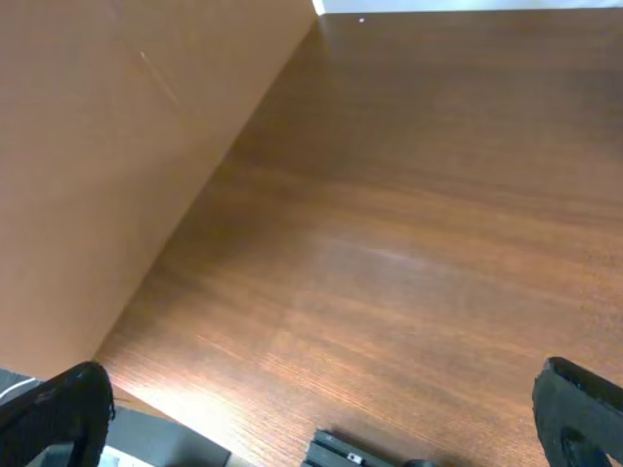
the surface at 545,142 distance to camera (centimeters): 55.0
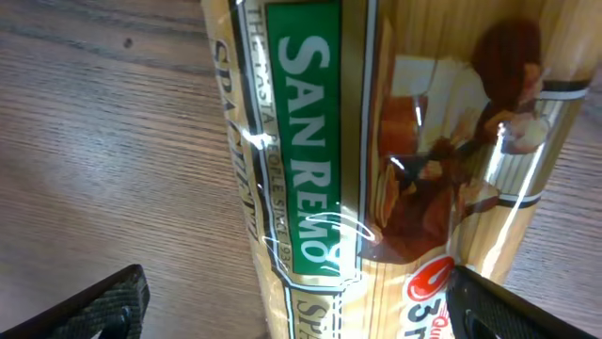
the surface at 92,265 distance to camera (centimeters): 15.3
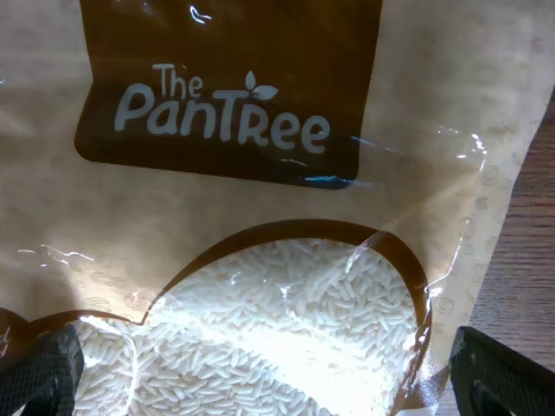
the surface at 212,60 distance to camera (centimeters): 9.2
